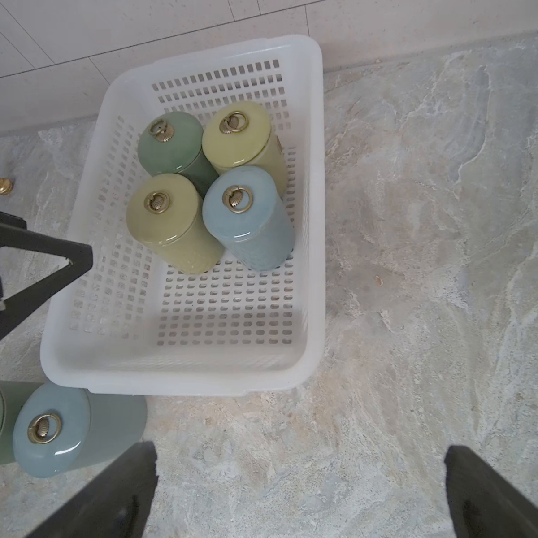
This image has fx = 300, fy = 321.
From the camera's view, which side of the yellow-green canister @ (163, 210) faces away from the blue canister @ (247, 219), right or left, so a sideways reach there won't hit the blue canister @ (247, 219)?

left

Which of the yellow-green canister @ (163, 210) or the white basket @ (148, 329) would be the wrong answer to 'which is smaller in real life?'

the white basket

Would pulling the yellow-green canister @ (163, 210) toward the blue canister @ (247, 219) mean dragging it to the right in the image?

yes

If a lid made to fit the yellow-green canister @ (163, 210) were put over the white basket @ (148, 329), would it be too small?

yes

